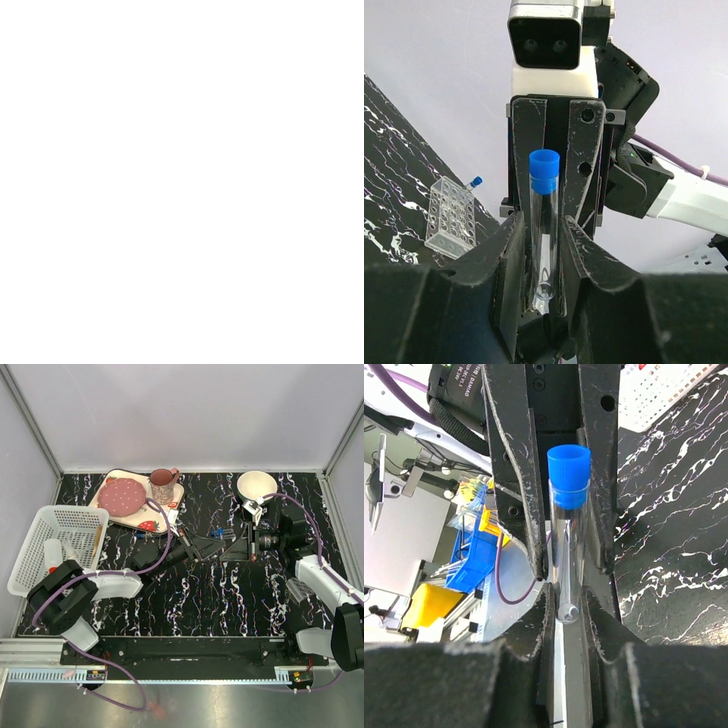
How much distance separates the camera from the tube located at (568,546), in m? Digits only.
0.117
Estimate the distance between the camera and the point at (505,377). Give it in m. Digits only.
0.139
Tell me the distance from the viewpoint to the point at (412,608). Give it in m. Digits only.
1.945
Give me the depth of the point at (383,618). Give it in m. Digits only.
2.811
Please tell me the depth of the point at (432,433) as seen from the camera. Give it in m. Digits only.
0.452
Say the depth of the point at (537,571). Give it in m. Digits only.
0.117
